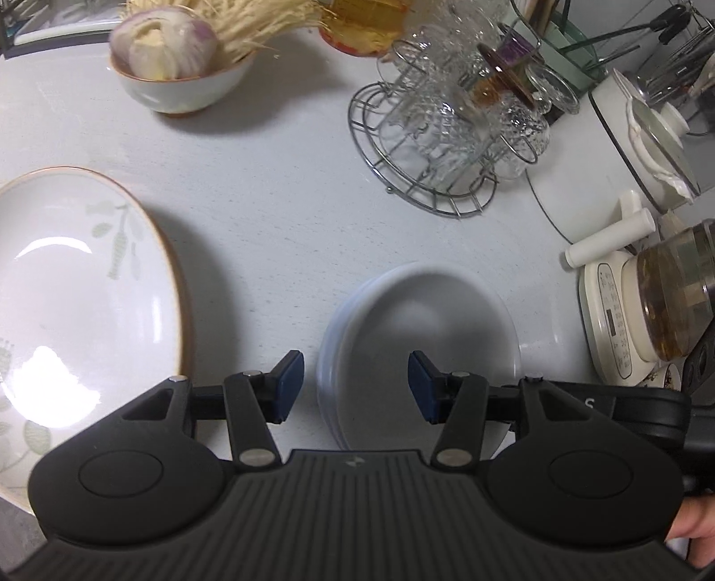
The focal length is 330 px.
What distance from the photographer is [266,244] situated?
0.218m

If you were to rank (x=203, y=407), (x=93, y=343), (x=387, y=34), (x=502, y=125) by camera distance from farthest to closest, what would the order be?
(x=387, y=34) → (x=502, y=125) → (x=93, y=343) → (x=203, y=407)

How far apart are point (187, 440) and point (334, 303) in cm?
16.5

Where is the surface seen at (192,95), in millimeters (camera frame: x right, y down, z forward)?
(-110, -125, 179)

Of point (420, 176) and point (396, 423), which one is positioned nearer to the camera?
point (396, 423)

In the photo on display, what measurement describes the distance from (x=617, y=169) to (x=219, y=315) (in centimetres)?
37.6

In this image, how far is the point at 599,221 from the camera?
0.984ft

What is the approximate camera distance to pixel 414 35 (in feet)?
0.778

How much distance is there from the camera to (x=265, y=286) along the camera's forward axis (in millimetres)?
209

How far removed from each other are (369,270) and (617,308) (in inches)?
12.21

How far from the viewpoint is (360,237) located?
0.247 metres

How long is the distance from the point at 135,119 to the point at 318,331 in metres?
0.228

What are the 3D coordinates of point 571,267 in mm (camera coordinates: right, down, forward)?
(236, -16, 315)

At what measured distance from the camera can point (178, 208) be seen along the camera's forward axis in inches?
7.94

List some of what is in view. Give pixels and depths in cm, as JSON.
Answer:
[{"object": "white counter", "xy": [277, 215], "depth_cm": 22.8}, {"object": "white pot", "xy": [617, 148], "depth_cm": 23.7}, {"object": "large leaf-patterned plate", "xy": [81, 304], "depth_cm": 15.1}]

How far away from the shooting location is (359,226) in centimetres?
25.0

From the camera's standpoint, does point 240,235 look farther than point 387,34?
No

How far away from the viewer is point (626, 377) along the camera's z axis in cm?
28.2
